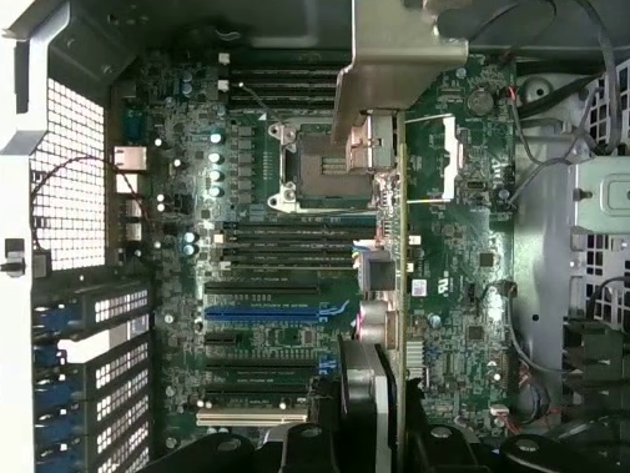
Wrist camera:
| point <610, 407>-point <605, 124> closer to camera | point <610, 407> |
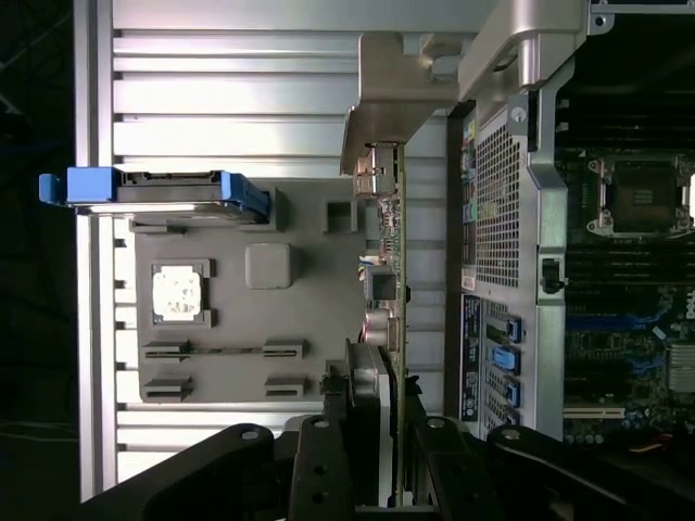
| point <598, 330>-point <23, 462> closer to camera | point <598, 330> |
